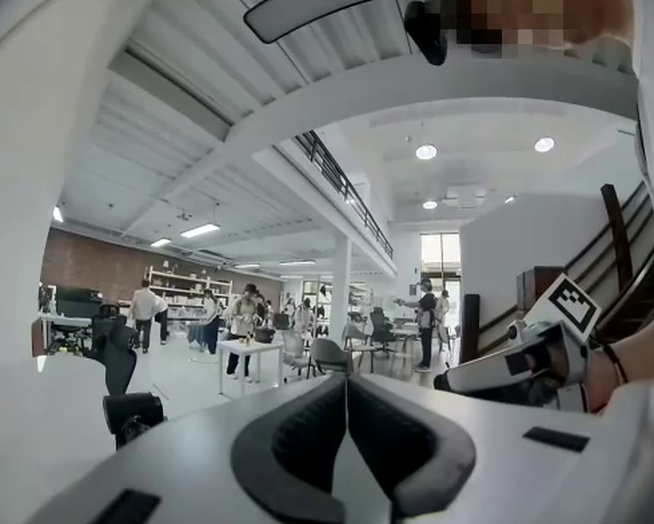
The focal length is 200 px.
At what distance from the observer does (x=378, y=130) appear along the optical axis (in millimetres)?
4532

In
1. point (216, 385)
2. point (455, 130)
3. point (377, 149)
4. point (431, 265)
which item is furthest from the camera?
point (431, 265)

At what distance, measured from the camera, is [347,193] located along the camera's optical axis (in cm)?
402.7

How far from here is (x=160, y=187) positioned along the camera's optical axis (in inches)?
95.33

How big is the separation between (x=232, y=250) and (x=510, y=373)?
5.80m

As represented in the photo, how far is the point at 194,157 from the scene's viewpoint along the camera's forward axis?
1917 mm

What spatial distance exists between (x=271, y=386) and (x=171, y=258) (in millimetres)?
4423

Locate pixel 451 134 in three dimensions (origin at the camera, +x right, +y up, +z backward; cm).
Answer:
(311.4, 333.4, -417.7)

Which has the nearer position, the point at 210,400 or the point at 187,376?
the point at 210,400

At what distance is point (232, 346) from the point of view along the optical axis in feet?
7.58

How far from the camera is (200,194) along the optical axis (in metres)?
2.69

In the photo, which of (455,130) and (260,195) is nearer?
(260,195)

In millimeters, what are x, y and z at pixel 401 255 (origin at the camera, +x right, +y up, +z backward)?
(2774, 249, -7245)

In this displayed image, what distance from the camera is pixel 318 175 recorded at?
8.062 feet

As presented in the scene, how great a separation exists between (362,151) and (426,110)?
1867mm

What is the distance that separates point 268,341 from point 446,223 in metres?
7.25

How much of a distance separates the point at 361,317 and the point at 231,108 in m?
4.41

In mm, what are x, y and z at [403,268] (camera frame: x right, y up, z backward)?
(2846, -201, -7138)

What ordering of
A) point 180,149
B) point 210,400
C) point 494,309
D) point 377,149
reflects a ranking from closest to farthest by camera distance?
point 494,309 → point 180,149 → point 210,400 → point 377,149

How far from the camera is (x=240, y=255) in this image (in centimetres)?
539.1

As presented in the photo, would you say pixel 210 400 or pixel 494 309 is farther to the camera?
pixel 210 400

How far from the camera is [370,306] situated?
4.80 metres

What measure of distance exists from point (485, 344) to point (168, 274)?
6.55m
